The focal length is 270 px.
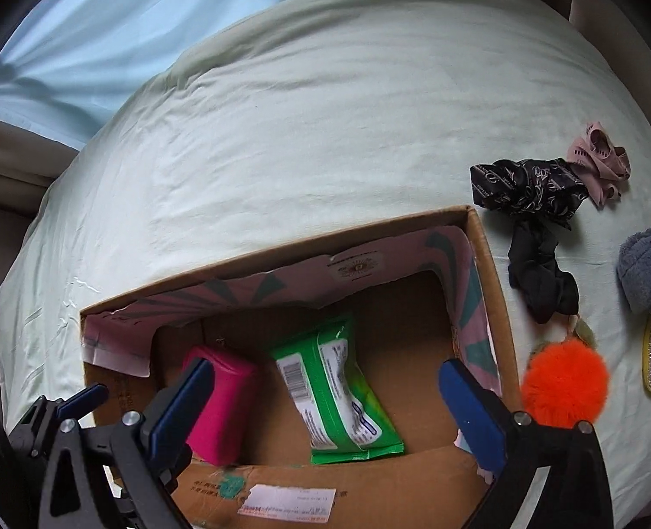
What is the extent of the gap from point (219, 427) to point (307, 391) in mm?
84

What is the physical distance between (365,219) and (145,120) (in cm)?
44.8

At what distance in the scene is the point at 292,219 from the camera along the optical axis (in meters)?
0.216

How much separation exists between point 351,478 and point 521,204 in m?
0.219

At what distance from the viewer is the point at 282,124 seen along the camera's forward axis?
0.795ft

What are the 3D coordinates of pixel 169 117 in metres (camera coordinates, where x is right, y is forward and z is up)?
(-0.241, 0.317, 0.234)

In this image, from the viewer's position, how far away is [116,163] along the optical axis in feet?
1.167

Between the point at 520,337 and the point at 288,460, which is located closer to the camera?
the point at 520,337

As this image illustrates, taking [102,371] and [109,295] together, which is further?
[109,295]

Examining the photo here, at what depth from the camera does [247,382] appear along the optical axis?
0.592 ft

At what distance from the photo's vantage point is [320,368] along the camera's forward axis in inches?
6.42

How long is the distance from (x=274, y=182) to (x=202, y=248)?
9.3cm

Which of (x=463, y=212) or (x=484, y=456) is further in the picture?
(x=463, y=212)

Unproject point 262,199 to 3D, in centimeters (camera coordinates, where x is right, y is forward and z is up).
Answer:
(-5.6, 22.9, 5.8)

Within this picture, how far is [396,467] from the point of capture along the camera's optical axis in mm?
137

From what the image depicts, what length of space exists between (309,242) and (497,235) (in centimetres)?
14.1

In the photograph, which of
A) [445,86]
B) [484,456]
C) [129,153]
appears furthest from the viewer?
[129,153]

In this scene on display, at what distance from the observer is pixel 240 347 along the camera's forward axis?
0.202m

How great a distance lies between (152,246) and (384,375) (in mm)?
280

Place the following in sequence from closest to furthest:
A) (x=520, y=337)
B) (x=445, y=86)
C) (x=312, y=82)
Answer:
(x=520, y=337), (x=445, y=86), (x=312, y=82)

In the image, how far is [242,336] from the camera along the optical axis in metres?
0.203

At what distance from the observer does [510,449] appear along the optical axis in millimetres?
49

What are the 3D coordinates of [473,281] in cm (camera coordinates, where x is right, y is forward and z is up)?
(7.0, 11.2, -0.7)
